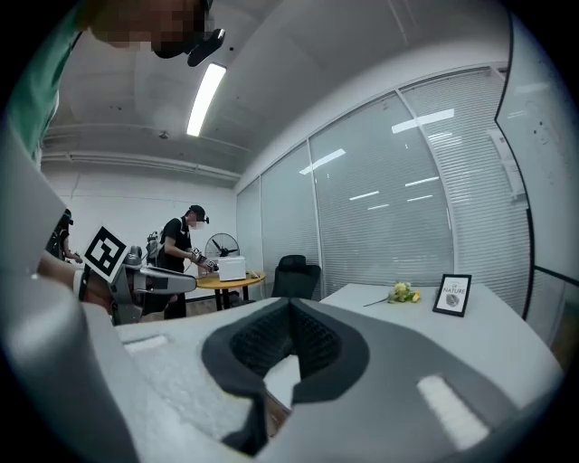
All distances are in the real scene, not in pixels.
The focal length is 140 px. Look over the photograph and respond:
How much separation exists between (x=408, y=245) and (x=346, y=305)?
0.62 m

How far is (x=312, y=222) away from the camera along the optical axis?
4.739ft

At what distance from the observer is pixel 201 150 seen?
2.58 meters

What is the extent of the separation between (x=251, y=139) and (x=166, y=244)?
274.8 cm

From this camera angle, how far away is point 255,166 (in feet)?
8.02

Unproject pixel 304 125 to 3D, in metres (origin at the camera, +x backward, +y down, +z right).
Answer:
(-1.568, -1.430, 0.189)

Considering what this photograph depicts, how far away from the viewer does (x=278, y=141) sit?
1.97 m

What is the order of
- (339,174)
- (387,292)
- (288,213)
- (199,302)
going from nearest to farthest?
(387,292) < (339,174) < (288,213) < (199,302)

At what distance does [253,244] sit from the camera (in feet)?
7.75

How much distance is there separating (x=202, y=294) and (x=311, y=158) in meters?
3.31

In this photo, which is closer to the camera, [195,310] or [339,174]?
[339,174]

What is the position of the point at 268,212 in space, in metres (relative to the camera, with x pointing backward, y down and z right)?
(-2.065, -0.293, -0.340)

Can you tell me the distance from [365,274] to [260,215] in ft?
5.83

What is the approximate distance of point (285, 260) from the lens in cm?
143.5

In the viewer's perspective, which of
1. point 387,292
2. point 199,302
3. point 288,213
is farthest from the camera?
point 199,302

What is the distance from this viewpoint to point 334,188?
126.3 cm

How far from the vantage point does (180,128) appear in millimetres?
1955

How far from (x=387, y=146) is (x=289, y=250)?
1.48 m

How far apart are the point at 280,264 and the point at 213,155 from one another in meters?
3.05

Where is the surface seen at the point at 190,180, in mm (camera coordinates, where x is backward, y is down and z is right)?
(-2593, -1153, -2267)

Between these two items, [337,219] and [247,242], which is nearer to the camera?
[337,219]

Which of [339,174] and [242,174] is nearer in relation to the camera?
[339,174]

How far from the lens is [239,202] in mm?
2938
